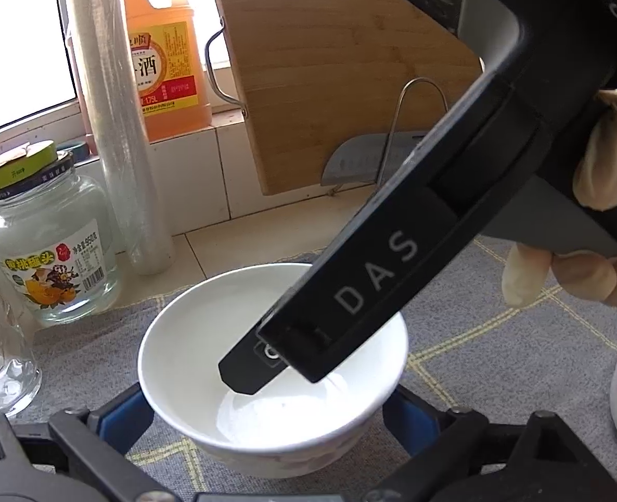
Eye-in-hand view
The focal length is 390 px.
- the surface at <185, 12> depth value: 33 centimetres.
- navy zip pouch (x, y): Not visible.
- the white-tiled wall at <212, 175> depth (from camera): 40 centimetres.
